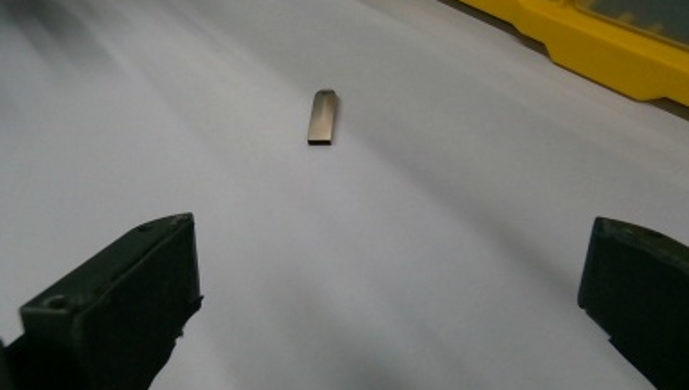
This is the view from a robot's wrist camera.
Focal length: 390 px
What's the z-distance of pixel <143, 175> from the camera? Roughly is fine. 199 millimeters
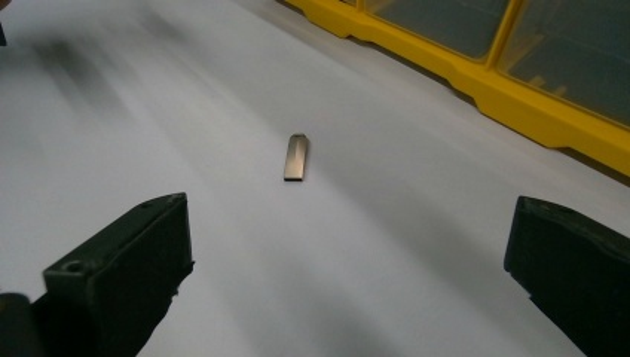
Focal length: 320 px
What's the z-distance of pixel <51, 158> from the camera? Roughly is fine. 237 millimeters
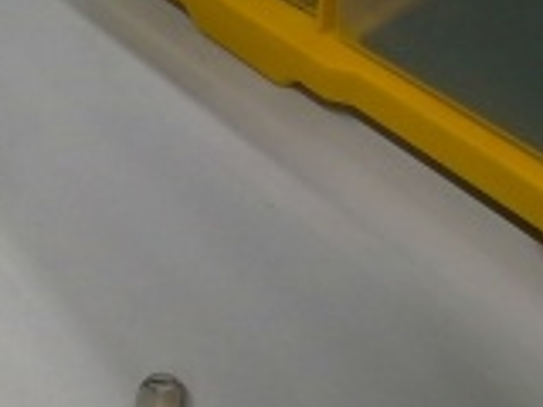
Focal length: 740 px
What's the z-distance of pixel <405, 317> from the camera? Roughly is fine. 217 millimeters
